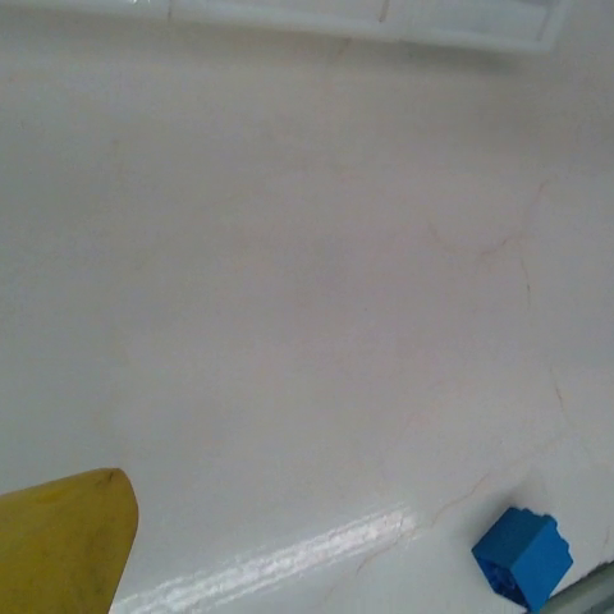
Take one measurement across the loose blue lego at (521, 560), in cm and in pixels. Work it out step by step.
Physical size ~ 5.5 cm
Opposite edges: (494, 591), (557, 521)
Size in the image = sqrt((557 - 494)**2 + (591 - 521)**2) = 94 px
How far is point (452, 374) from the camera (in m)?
0.294
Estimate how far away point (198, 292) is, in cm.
22.8
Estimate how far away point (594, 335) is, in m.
0.362
